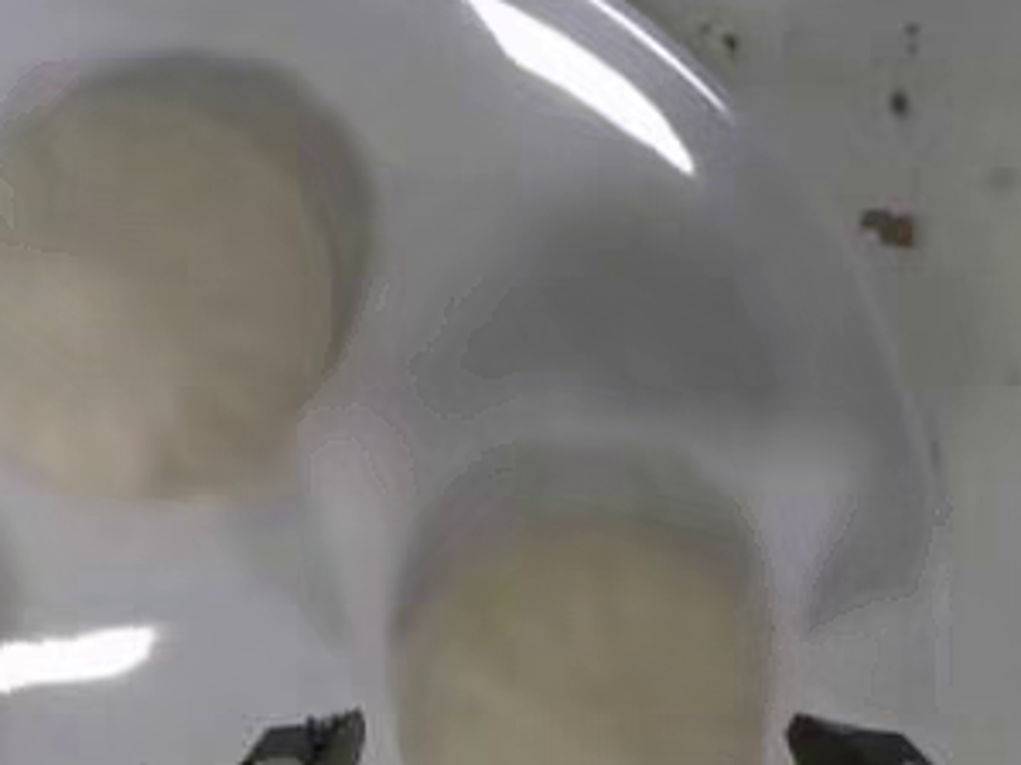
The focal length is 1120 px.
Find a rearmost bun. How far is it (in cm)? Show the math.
Position in the image: (578, 650)
Opposite edges: (397, 677), (766, 677)
Span in pixels = 766 - 397 = 369 px
Physical span ≈ 8.7 cm
Distance from the camera = focal length * physical span / span in pixels = 1120 * 8.7 / 369 = 26.4 cm
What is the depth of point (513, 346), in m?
0.25
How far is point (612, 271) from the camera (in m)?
0.25
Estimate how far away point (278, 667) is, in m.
0.25
